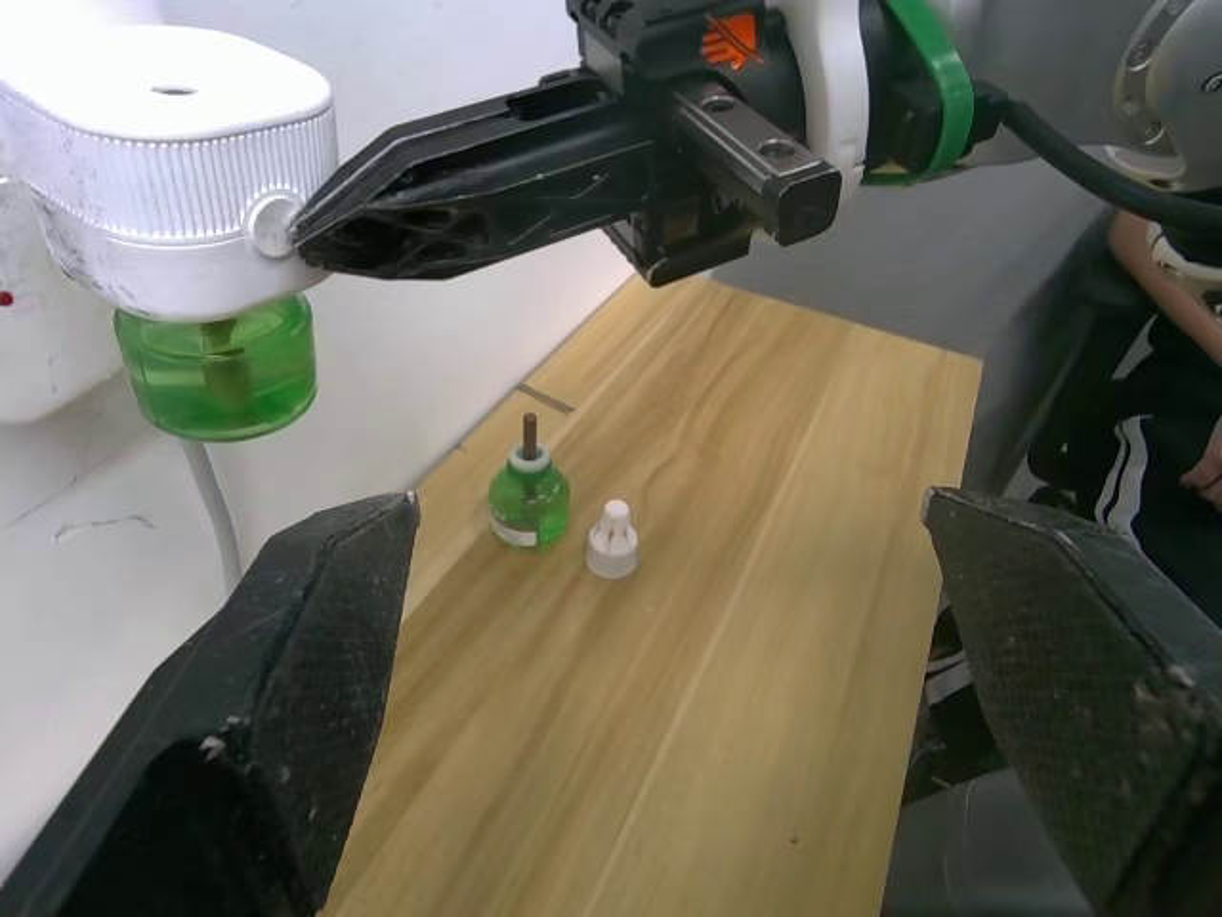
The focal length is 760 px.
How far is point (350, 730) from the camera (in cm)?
7.5
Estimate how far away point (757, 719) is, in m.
0.357
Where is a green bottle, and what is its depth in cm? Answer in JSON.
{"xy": [527, 495], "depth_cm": 40.1}
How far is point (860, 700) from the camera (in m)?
0.365
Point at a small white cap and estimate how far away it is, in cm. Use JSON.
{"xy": [613, 539], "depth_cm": 39.7}
